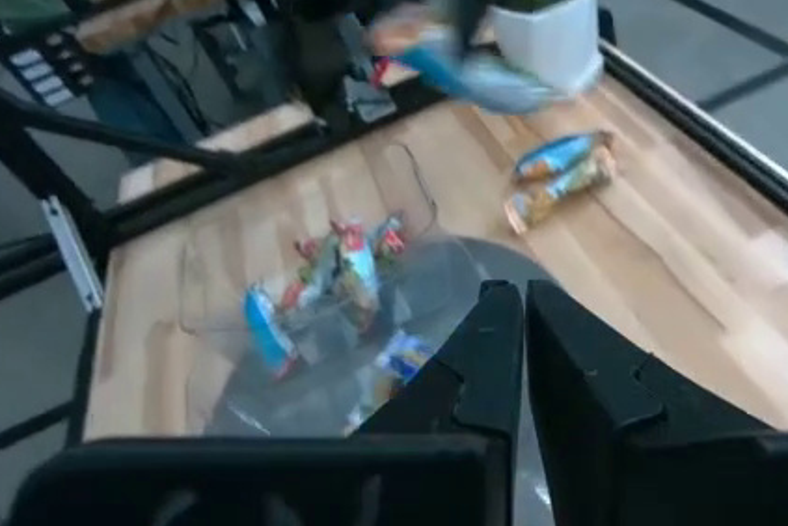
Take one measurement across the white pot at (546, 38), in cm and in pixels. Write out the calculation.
Real size ≈ 12.9 cm
Opposite edges: (495, 36), (597, 26)
Apparent size = √((597 - 495)² + (36 - 26)²) = 102 px
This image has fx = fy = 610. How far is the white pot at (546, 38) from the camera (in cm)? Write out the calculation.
Depth = focal length × real size / apparent size = 610 × 12.9 / 102 = 77.1 cm
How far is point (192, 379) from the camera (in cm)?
62.7
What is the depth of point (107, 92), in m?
1.74
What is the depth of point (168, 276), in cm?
75.9
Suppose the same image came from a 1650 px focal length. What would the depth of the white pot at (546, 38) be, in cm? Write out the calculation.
Depth = focal length × real size / apparent size = 1650 × 12.9 / 102 = 208.7 cm
